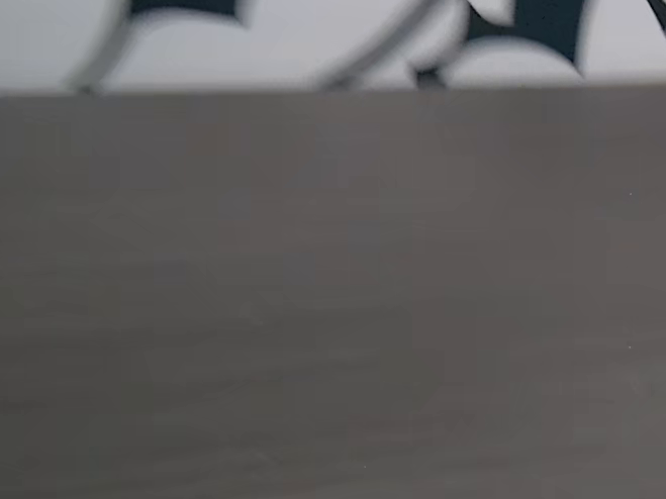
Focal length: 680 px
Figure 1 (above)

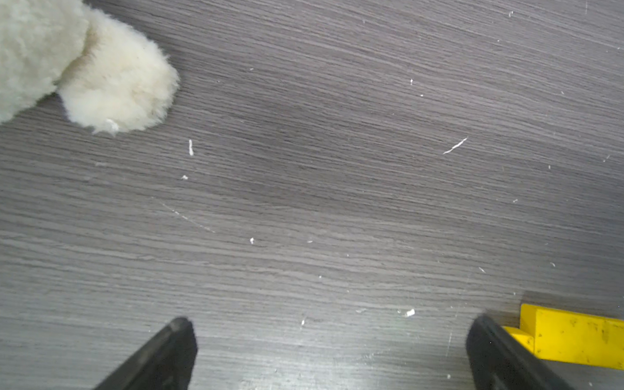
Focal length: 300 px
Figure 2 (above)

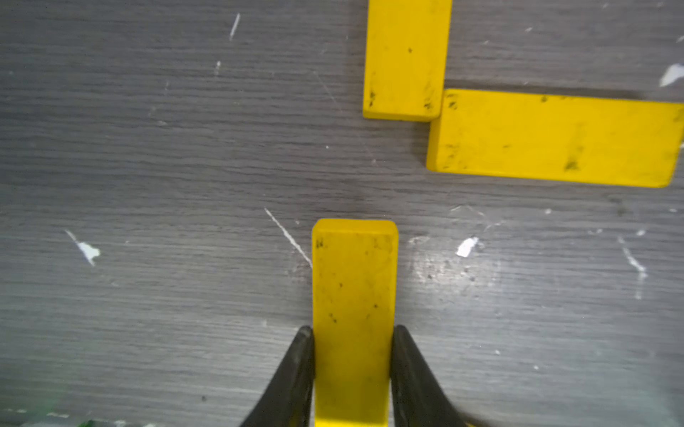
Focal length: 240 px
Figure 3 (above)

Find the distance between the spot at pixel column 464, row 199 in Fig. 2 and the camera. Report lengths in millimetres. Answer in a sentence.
It's about 217 millimetres away.

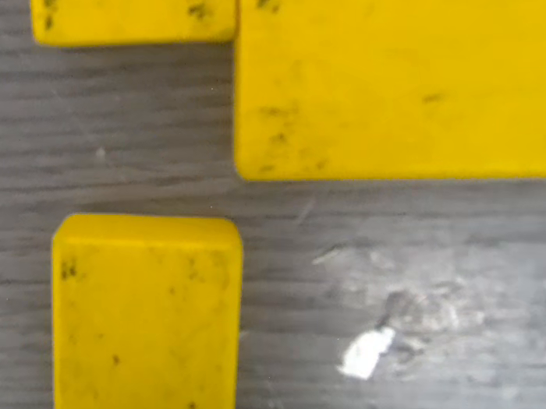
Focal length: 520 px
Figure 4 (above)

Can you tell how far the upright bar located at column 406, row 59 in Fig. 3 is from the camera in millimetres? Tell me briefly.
85 millimetres, roughly.

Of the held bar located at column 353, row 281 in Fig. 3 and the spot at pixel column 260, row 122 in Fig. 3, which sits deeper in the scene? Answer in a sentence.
That's the spot at pixel column 260, row 122 in Fig. 3.

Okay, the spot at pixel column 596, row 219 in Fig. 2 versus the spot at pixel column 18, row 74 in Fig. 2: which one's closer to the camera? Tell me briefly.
The spot at pixel column 18, row 74 in Fig. 2.

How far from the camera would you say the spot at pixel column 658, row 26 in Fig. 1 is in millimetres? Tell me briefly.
Close to 453 millimetres.

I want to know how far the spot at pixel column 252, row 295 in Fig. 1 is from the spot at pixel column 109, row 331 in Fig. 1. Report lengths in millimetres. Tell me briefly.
Roughly 74 millimetres in a straight line.

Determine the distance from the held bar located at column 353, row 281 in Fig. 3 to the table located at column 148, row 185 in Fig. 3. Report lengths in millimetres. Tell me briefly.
Around 106 millimetres, point to point.

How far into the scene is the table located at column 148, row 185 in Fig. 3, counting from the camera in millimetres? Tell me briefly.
Close to 112 millimetres.

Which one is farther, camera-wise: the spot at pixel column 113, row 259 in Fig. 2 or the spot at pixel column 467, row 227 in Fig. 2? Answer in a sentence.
The spot at pixel column 467, row 227 in Fig. 2 is deeper.

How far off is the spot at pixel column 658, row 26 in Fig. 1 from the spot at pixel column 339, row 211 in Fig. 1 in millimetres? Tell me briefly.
Around 256 millimetres, point to point.

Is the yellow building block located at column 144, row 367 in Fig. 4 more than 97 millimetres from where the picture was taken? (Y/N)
N

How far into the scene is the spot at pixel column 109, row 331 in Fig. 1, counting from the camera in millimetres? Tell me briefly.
About 406 millimetres.

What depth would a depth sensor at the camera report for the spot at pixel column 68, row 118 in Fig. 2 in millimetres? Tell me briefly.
About 181 millimetres.

